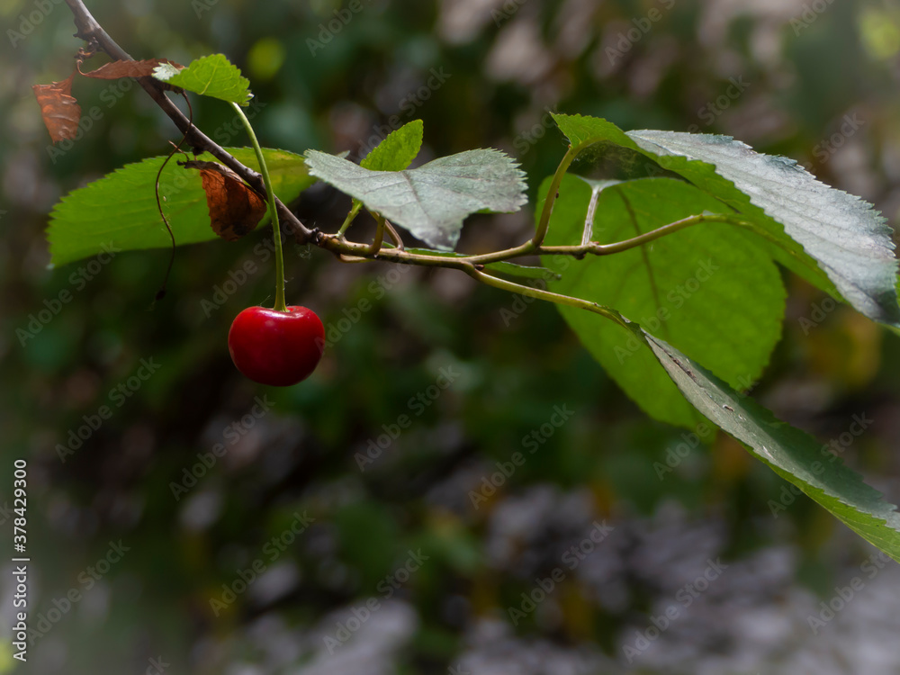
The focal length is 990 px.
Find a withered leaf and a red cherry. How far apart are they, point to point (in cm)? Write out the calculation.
Withered leaf: pixel (128, 68), depth: about 17.2 cm
Red cherry: pixel (276, 344), depth: about 20.1 cm
Difference across the image: about 5.2 cm
Depth difference = 20.1 - 17.2 = 2.9 cm
Distance = sqrt(difference across the image^2 + depth difference^2) = sqrt(5.2^2 + 2.9^2) = 6.0 cm
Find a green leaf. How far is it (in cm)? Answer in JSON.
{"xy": [139, 212], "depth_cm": 20.9}
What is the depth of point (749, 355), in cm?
23.3
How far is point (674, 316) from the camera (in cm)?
23.9
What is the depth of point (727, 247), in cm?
22.5
